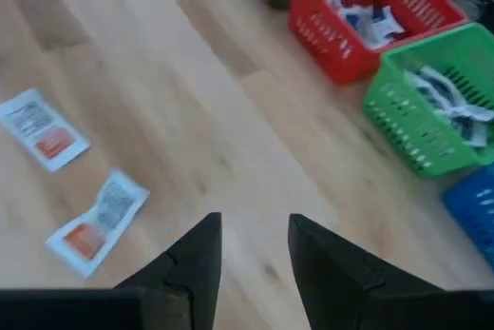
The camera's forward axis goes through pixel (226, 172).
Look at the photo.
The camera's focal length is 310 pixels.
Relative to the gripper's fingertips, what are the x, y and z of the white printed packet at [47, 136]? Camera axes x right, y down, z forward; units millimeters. [-133, -43, 101]
